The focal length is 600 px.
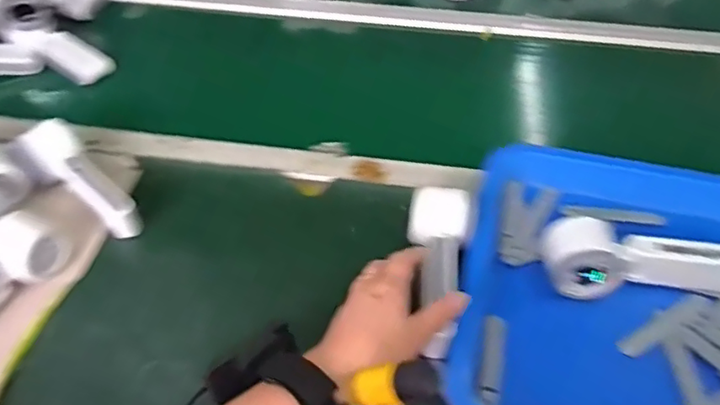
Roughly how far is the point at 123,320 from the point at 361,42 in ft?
1.682

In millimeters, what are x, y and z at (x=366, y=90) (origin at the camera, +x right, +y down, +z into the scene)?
(9, -165, 898)

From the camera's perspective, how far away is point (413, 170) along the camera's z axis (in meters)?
0.671

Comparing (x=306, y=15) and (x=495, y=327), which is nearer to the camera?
(x=495, y=327)

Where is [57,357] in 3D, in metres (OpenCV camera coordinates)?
(-0.262, 0.134, 0.507)

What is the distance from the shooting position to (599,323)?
0.530m

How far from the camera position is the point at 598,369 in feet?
1.648

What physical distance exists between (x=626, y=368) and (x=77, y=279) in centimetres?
50.1

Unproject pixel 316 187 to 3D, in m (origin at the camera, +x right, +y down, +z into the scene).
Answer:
(-0.047, -0.016, 0.639)

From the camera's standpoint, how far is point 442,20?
92.4cm

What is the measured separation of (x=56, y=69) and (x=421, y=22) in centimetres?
52.3

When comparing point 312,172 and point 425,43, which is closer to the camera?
point 312,172

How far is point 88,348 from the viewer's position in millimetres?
522

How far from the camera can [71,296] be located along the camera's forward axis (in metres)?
0.541

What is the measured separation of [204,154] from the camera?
0.679 m

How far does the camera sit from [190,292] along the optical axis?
1.905 feet

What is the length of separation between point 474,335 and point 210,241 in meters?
0.271

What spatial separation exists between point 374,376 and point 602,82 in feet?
3.642

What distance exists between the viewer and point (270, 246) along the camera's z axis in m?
0.619

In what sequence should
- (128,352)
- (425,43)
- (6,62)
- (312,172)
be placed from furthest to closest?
1. (425,43)
2. (6,62)
3. (312,172)
4. (128,352)

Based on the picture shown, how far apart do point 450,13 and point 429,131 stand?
0.582ft

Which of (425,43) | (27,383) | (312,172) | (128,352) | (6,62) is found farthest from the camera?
(425,43)

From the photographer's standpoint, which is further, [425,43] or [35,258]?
[425,43]
